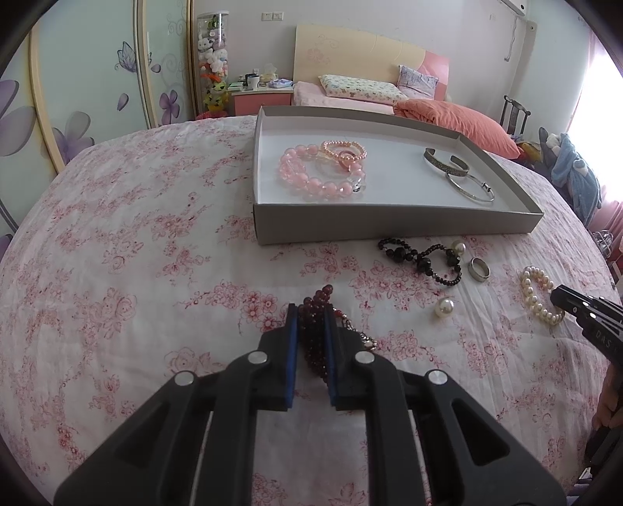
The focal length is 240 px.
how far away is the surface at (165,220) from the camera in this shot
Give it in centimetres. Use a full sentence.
Looking through the camera, the surface at (165,220) is about 16.7 cm away.
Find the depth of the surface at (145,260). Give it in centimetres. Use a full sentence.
The camera sees the surface at (145,260) at a depth of 14.2 cm.
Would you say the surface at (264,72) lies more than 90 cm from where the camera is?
Yes.
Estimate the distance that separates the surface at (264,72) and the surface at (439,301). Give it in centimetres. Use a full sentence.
Taking depth into account, the surface at (264,72) and the surface at (439,301) are 216.4 cm apart.
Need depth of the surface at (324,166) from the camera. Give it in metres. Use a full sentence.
The camera sees the surface at (324,166) at a depth of 0.227 m.
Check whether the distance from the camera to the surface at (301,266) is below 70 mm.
No.
